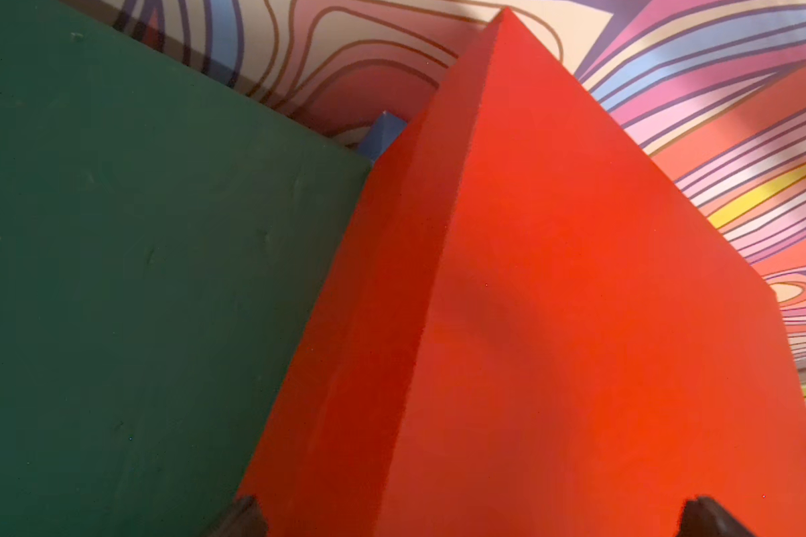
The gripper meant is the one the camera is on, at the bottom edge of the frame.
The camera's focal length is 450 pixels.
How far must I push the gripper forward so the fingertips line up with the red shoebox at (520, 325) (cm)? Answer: approximately 5.4 cm
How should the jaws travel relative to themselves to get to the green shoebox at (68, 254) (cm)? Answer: 14.5 cm left; 1.8 cm up; 8.5 cm forward
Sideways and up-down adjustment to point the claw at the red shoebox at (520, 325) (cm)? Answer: 1.6 cm right; 1.0 cm up
